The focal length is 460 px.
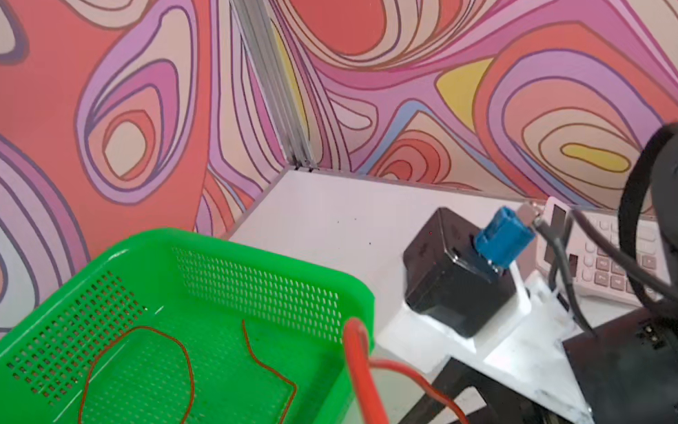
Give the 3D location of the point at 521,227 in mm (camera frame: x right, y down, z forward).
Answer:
(63, 5, 150)

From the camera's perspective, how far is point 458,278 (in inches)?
5.74

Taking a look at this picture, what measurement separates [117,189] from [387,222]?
35.2cm

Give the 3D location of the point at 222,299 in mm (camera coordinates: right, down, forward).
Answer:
(-139, 103, 610)

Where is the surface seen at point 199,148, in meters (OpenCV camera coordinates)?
(-0.198, -0.088, 0.730)

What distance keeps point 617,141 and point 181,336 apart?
61.4cm

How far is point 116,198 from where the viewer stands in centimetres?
63.3

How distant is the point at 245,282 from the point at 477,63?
0.403 metres

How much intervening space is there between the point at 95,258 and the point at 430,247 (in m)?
0.558

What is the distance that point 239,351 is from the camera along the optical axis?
56.9 centimetres

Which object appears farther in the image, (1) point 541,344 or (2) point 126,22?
(2) point 126,22

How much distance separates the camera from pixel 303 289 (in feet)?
1.691

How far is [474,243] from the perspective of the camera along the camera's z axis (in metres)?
0.157

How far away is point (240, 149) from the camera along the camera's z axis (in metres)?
0.798

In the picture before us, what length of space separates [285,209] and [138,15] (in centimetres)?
31.1

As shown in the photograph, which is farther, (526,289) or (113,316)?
(113,316)

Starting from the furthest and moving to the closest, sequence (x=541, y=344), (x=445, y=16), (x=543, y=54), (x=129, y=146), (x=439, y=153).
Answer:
(x=439, y=153), (x=129, y=146), (x=445, y=16), (x=543, y=54), (x=541, y=344)

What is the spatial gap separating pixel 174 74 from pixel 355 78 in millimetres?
257

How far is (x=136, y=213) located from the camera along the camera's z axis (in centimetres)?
65.7

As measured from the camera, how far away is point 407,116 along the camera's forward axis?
0.731 m

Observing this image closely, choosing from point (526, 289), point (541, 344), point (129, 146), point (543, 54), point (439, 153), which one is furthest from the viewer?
point (439, 153)

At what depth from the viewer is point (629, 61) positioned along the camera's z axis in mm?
510
